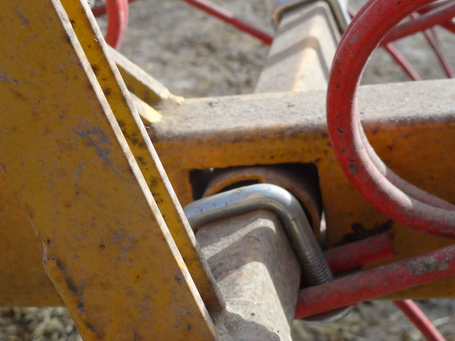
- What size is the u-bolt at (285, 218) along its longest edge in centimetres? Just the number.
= 9.3
